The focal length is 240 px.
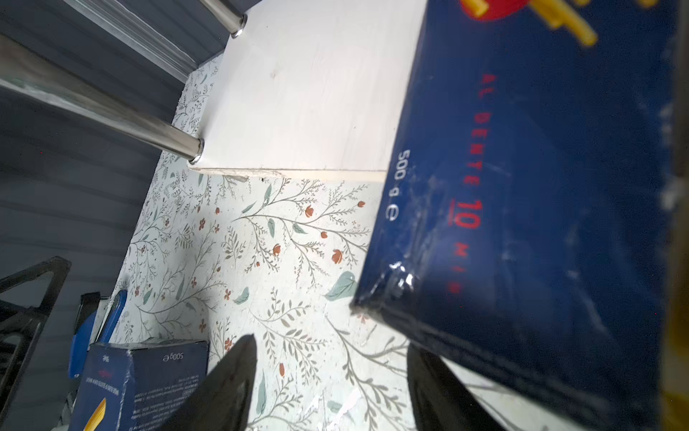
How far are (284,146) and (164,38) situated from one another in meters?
0.619

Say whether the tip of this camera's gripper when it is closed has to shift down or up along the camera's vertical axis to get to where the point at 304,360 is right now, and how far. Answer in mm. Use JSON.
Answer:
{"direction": "down", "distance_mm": 66}

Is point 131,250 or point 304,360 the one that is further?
point 131,250

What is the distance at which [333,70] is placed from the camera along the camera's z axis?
174 millimetres

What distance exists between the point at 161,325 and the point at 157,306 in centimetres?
3.4

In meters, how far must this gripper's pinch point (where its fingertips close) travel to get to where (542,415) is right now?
0.114

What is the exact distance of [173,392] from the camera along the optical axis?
0.235 m

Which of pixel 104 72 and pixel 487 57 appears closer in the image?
pixel 487 57

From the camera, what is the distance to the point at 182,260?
36.7cm

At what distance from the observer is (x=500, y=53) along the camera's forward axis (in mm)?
98

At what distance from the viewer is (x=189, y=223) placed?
15.12 inches

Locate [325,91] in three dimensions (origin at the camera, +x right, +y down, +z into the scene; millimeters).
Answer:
(-5, -80, 173)

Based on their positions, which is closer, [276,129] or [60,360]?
[276,129]

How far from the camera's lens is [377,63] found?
0.496 feet

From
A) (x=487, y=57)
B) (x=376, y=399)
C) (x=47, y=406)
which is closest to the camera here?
(x=487, y=57)

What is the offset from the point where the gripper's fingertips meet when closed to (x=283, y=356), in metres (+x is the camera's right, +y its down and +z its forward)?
(-0.042, 0.070, 0.119)

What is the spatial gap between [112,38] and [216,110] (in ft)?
1.610

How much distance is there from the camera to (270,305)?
0.239 metres

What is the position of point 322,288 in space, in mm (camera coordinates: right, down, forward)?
(-9, 63, 209)

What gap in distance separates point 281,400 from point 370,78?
0.241 metres

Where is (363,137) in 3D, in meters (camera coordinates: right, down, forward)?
(0.018, -0.040, 0.142)

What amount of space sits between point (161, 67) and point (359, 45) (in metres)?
0.660

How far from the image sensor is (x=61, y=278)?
0.252 m

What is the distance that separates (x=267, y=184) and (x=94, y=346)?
0.267 m

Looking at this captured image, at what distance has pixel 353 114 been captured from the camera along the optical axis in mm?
152

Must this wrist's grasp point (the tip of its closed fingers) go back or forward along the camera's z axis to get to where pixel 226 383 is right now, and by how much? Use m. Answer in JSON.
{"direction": "back", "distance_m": 0.027}

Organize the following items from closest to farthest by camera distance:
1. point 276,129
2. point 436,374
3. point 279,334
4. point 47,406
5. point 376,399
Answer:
1. point 436,374
2. point 376,399
3. point 276,129
4. point 279,334
5. point 47,406
